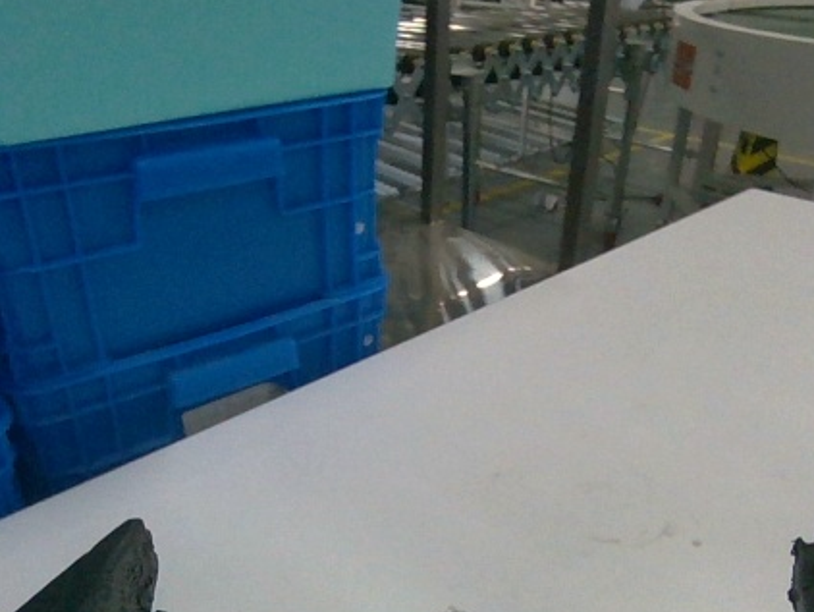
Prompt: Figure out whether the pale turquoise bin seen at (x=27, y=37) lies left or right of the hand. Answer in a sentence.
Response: Horizontally, the pale turquoise bin seen at (x=27, y=37) is offset from the gripper to the left.

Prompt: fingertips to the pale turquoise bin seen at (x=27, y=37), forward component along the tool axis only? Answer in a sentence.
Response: Along the gripper's pointing direction, the pale turquoise bin seen at (x=27, y=37) lies ahead of the fingertips by 15.3 in.

